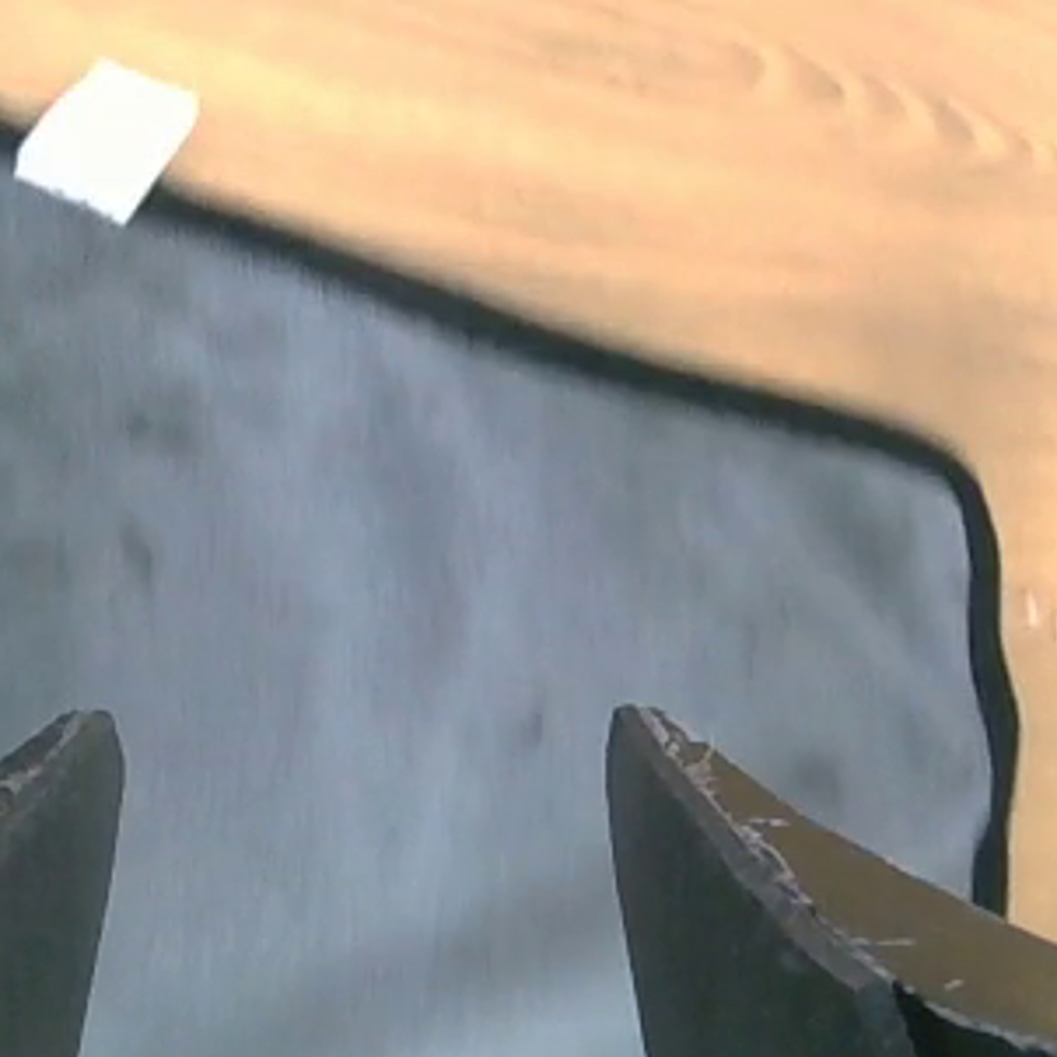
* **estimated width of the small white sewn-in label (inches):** 0.9
